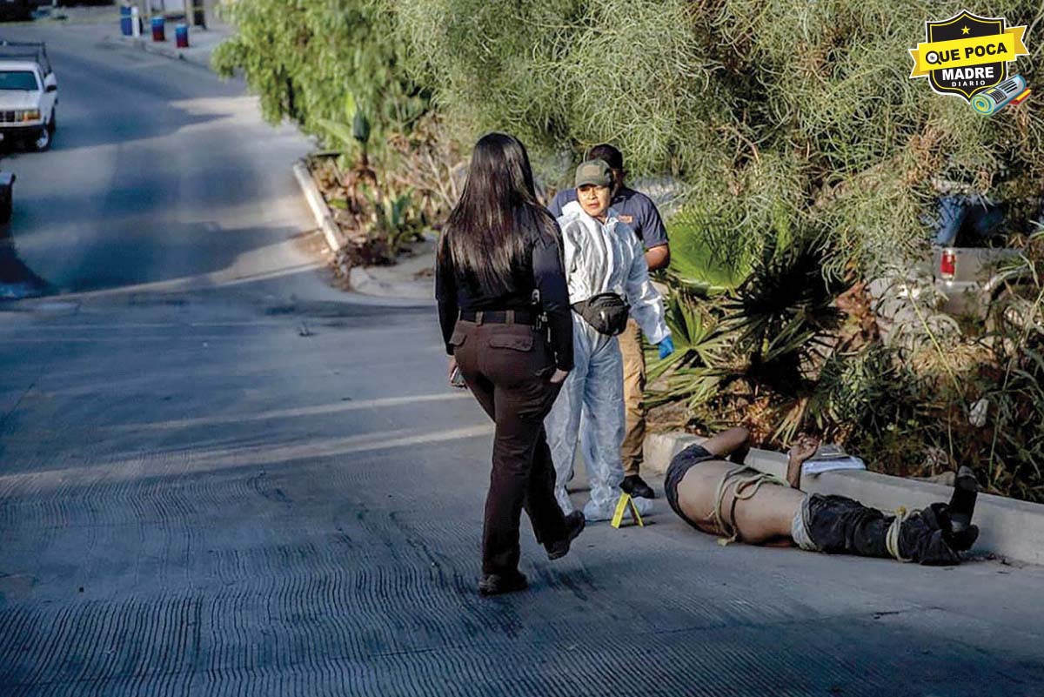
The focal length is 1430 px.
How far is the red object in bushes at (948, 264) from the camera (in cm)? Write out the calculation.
Opposite edges: (949, 248), (946, 279)
Actual span parallel to the image plane ≈ 24.7 cm
Apparent span = √((949 - 946)² + (279 - 248)²) = 31 px
Depth = focal length · actual span / apparent span = 1430 · 24.7 / 31 = 1139.4 cm
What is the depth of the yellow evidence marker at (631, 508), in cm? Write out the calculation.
Opposite edges: (621, 492), (621, 525)
Actual span parallel to the image plane ≈ 17.1 cm
Apparent span = 525 - 492 = 33 px
Depth = focal length · actual span / apparent span = 1430 · 17.1 / 33 = 741.0 cm
